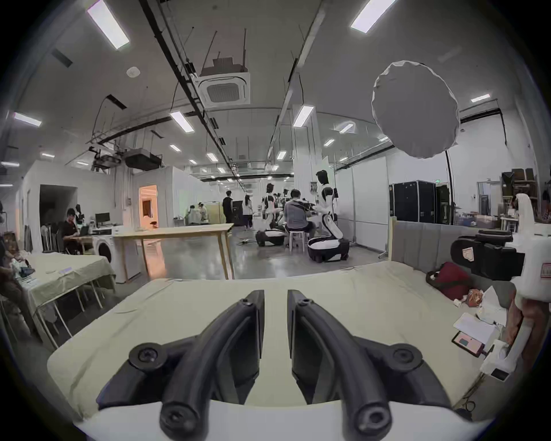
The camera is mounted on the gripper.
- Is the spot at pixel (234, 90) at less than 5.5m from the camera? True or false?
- true
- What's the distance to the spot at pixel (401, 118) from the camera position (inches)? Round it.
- ~36in
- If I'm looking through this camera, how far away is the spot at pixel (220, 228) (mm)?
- ~1981mm
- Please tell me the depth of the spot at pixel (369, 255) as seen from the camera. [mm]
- ~2688mm
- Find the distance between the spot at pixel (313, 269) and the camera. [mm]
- ~2352mm
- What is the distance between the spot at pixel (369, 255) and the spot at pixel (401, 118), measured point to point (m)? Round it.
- ~2.42m
